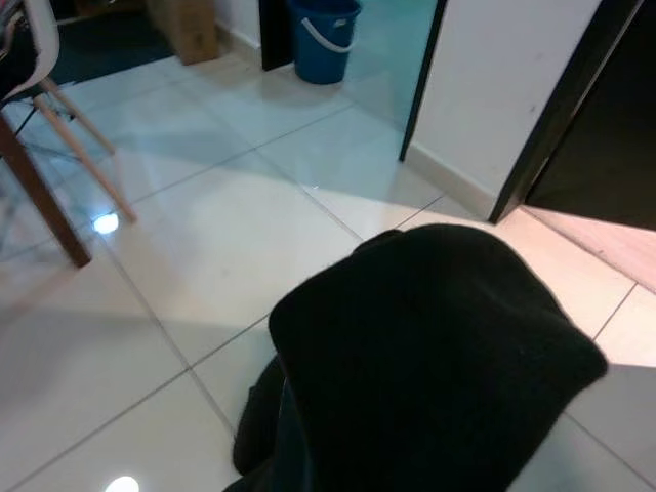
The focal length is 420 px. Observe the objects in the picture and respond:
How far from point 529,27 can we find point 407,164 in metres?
0.56

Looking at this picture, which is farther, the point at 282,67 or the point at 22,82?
the point at 282,67

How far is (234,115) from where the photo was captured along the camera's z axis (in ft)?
5.05

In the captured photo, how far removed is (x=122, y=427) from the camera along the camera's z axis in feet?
2.75

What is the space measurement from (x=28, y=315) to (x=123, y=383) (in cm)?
31.2

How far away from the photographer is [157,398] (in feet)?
2.88

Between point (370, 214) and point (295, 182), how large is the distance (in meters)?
0.26

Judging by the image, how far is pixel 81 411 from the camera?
851mm

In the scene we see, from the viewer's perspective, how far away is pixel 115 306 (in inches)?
39.74

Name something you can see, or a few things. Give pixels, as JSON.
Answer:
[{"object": "black cloth", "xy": [432, 359]}]

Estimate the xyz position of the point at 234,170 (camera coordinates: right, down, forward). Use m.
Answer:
(-0.307, -0.239, 1.345)

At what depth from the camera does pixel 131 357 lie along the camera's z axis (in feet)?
3.05

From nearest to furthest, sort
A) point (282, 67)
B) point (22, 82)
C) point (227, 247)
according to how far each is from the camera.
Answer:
point (22, 82) → point (227, 247) → point (282, 67)

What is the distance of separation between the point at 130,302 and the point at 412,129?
96.4 centimetres

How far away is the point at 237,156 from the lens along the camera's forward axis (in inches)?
54.79

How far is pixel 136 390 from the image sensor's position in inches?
34.86

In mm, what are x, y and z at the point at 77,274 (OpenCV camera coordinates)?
(-640, 73, 1062)

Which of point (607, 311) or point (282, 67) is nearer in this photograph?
point (607, 311)
